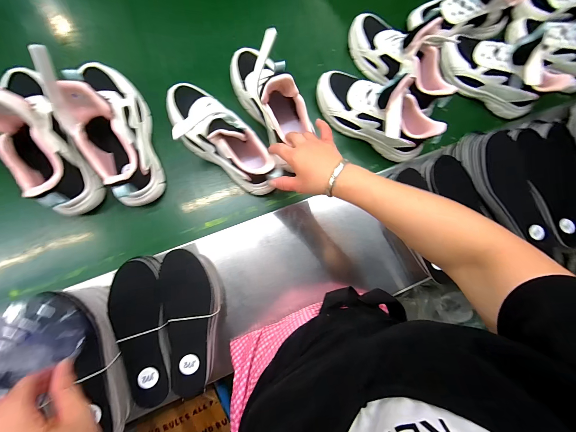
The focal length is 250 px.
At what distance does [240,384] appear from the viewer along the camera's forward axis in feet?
1.211

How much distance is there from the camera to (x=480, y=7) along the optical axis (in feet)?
1.657

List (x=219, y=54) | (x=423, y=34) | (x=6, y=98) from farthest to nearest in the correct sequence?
(x=219, y=54) → (x=423, y=34) → (x=6, y=98)

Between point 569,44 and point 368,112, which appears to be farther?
point 569,44

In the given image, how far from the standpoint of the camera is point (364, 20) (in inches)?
19.74

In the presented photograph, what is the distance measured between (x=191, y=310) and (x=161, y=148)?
11.70 inches

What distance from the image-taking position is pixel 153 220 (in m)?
0.470

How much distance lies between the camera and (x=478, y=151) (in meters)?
0.472

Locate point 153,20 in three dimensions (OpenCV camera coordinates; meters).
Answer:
(-0.247, -0.360, 0.458)

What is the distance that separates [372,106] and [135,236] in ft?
1.664

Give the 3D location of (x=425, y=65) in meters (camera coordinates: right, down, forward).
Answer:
(0.264, -0.288, 0.476)

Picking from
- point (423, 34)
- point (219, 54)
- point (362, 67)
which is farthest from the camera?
point (362, 67)

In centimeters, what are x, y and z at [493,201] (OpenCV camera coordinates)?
(39.4, -2.8, 47.6)

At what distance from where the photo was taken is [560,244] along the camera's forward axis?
0.477 metres

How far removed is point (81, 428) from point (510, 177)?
0.743 meters

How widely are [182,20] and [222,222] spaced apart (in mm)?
382

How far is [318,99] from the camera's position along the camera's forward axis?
0.506 metres

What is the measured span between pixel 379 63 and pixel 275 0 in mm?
260

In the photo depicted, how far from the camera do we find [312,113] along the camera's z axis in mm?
524

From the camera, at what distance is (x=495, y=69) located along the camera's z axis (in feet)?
1.703

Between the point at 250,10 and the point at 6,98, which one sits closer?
the point at 6,98

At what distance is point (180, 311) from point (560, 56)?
976 mm
